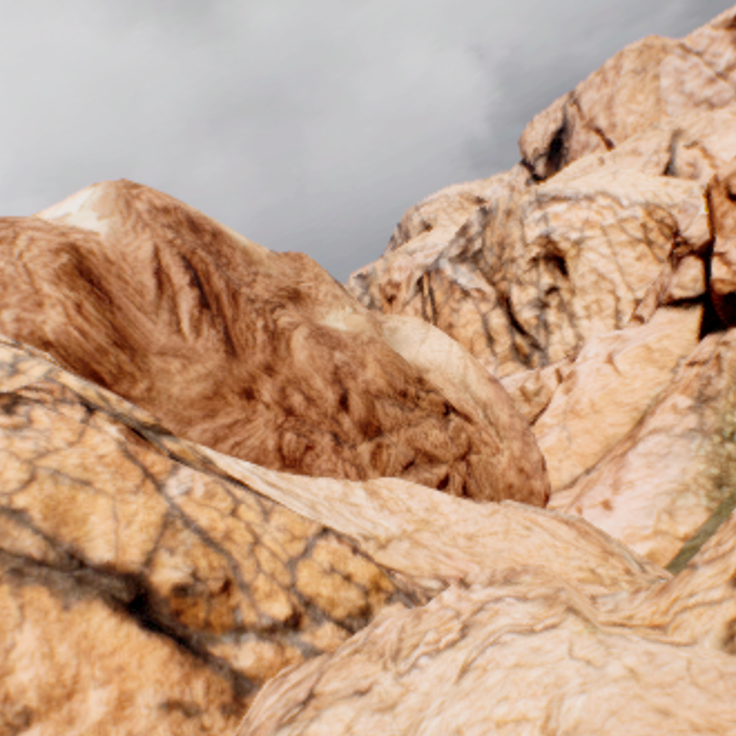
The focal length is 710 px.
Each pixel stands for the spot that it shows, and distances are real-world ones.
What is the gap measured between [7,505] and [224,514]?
2.33m

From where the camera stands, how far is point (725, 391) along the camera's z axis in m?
20.3

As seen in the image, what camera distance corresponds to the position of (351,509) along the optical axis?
13474mm

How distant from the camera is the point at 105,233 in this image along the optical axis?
1381cm

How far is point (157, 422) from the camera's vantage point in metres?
9.94

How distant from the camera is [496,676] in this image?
4775mm

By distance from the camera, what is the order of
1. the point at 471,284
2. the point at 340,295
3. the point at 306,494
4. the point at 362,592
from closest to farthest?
the point at 362,592 → the point at 306,494 → the point at 340,295 → the point at 471,284

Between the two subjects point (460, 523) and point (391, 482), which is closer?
point (460, 523)

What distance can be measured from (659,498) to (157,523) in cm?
1495

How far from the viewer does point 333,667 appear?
6400mm

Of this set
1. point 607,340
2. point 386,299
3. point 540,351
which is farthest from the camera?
point 386,299

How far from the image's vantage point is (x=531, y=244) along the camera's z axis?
38922 mm

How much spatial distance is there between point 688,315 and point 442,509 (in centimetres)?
1590

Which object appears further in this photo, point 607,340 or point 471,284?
point 471,284

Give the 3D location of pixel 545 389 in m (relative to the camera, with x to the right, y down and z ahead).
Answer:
(6.98, 0.86, 27.23)

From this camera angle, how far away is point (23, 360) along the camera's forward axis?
9.40 meters

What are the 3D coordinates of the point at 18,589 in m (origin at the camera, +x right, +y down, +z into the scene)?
(-3.02, 1.95, 6.46)

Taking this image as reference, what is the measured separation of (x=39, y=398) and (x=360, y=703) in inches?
209

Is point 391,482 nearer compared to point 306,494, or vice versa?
point 306,494

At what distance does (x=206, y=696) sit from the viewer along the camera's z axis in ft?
22.3

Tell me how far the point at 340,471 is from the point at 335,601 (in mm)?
6118

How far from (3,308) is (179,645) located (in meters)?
7.20

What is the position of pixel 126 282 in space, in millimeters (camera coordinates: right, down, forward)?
(-4295, -1524, 13339)
